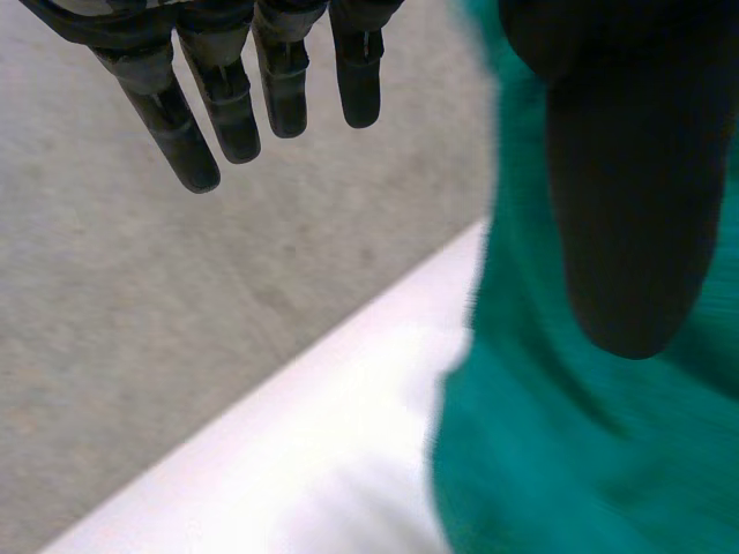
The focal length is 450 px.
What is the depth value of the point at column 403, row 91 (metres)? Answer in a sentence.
The distance between the camera and the point at column 403, row 91 comes out to 0.816 metres.
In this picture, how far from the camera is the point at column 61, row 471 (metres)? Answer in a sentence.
Relative to the camera, the point at column 61, row 471 sits at a depth of 0.574 metres.
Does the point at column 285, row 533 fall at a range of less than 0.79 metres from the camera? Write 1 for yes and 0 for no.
1
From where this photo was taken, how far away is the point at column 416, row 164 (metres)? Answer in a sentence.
The point at column 416, row 164 lies at roughly 0.833 metres from the camera.
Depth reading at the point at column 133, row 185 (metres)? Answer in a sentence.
Relative to the camera, the point at column 133, row 185 sits at a depth of 0.610 metres.
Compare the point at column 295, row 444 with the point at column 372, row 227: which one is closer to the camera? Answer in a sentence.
Between the point at column 295, row 444 and the point at column 372, row 227, the one that comes first in depth is the point at column 295, row 444.
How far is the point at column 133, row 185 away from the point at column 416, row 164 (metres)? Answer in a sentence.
Measured in 3D, the distance from the point at column 133, row 185 to the point at column 416, row 164 is 0.470 metres.
